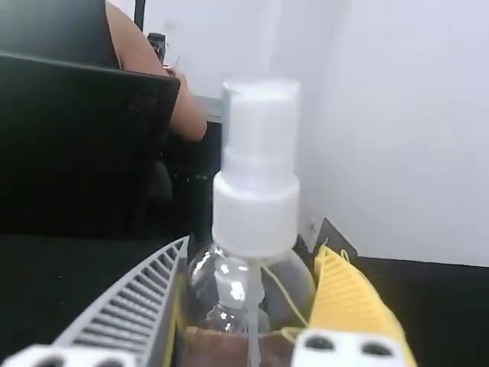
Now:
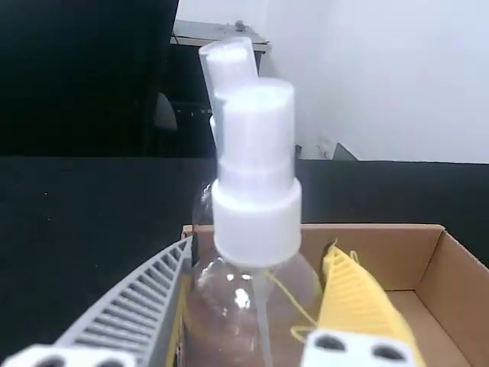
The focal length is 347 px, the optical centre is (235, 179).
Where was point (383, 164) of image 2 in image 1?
[356, 260]
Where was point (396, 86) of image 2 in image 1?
[376, 174]
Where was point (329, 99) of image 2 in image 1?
[316, 178]
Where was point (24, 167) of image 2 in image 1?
[39, 247]
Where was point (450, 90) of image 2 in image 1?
[424, 185]
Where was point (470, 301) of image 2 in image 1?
out of view
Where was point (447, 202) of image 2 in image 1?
[410, 303]
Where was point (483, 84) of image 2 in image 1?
[453, 183]
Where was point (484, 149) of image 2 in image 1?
[456, 242]
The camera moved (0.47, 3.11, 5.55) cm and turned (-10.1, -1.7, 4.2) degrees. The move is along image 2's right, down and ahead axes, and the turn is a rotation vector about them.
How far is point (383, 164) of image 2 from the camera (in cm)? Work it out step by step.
In image 1: (356, 260)
Lens distortion: small
With the camera's turn undone = (356, 260) rotated by (10.1, 1.7, -4.2) degrees = (368, 189)
Shift in y = 189 - 164 = 25 px
Pixels from centre = 189 - 179 = 10 px
Depth = (focal length * move down - pixels from centre * move ahead) / shift = (347 * 3.11 - 10 * 5.55) / 25 = (1079.17 - 55.5) / 25 = 1023.67 / 25 = 40.9 cm
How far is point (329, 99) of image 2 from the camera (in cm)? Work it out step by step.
In image 1: (316, 178)
Lens distortion: small
With the camera's turn undone = (316, 178) rotated by (10.1, 1.7, -4.2) degrees = (326, 109)
Shift in y = 109 - 99 = 10 px
Pixels from centre = 109 - 179 = -70 px
Depth = (focal length * move down - pixels from centre * move ahead) / shift = (347 * 3.11 - (-70) * 5.55) / 10 = (1079.17 - (-388.5)) / 10 = 1467.67 / 10 = 146.8 cm
